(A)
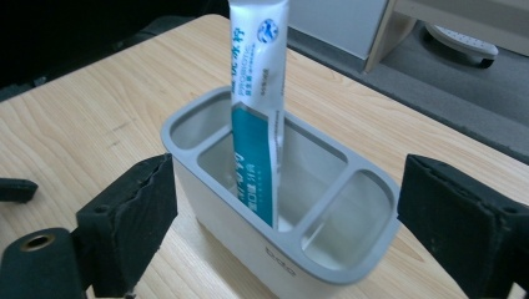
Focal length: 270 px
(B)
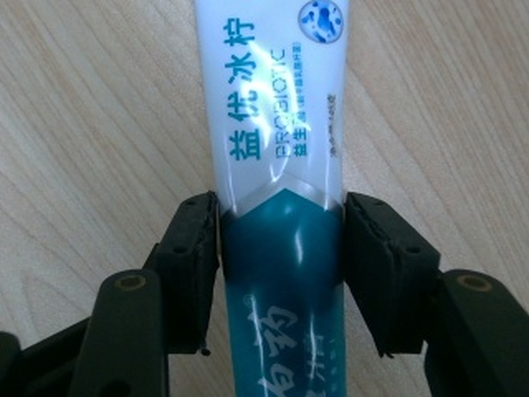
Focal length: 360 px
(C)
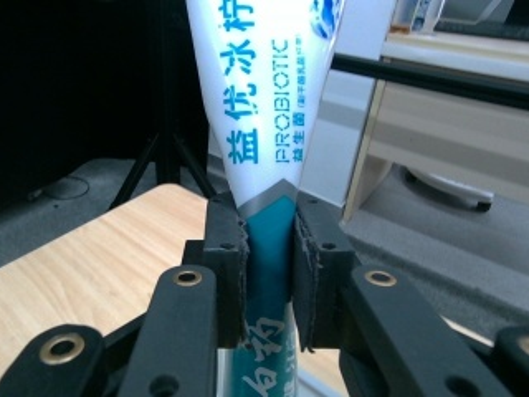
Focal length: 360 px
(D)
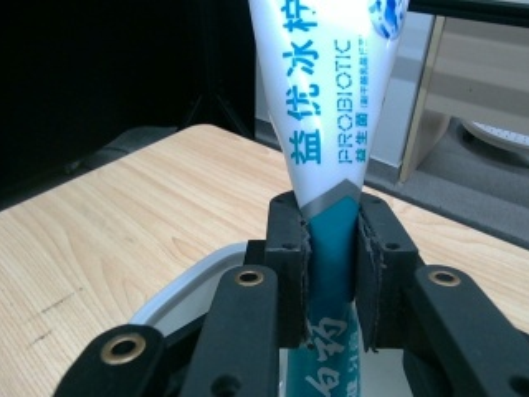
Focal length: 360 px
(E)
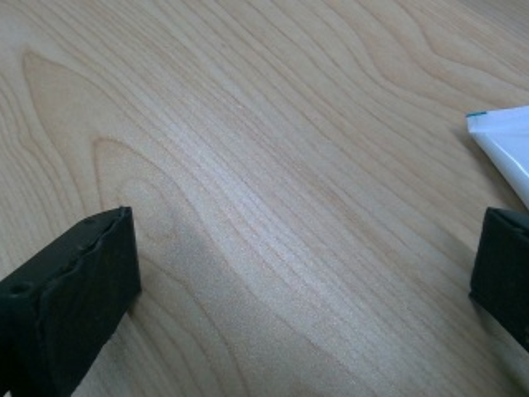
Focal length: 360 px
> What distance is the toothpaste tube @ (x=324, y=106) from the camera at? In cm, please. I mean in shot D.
approximately 8.3 cm
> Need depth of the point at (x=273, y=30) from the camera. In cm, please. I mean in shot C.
approximately 8.1 cm
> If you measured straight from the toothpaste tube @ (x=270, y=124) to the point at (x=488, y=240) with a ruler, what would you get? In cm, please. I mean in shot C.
approximately 173.7 cm
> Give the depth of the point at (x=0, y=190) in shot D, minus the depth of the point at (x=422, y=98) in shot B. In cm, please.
118.3 cm
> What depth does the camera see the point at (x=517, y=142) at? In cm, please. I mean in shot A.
approximately 114.0 cm
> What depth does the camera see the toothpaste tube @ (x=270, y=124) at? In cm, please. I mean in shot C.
approximately 8.6 cm
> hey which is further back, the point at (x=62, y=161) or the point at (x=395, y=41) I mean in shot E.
the point at (x=395, y=41)
